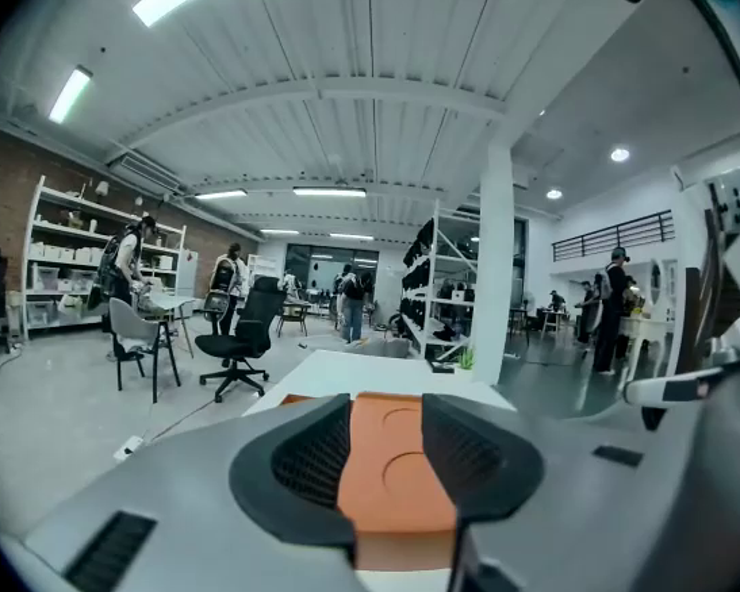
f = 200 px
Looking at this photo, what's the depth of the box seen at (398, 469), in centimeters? 18.1
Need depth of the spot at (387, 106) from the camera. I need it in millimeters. 1673
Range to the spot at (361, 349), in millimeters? 2442
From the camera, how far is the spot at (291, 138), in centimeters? 230.1
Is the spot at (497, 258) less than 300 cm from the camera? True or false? True.
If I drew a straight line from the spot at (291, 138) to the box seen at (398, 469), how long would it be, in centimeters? 332.5
